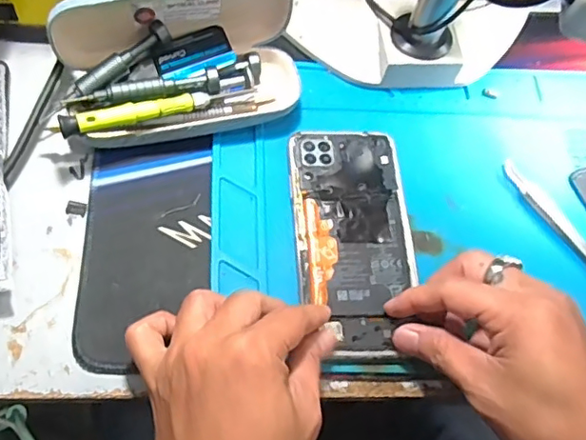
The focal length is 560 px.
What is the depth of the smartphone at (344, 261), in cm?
36.0
